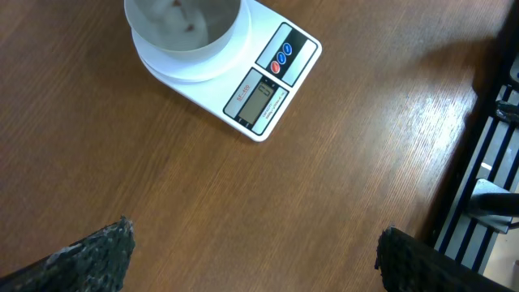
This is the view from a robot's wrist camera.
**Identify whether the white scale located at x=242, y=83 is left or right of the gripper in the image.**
left

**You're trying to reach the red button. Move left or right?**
right

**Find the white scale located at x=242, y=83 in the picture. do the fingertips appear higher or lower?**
lower

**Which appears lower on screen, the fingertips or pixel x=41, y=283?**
pixel x=41, y=283

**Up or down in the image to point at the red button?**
up

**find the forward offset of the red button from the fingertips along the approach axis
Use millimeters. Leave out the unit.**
268

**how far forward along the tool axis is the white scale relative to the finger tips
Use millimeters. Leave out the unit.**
251

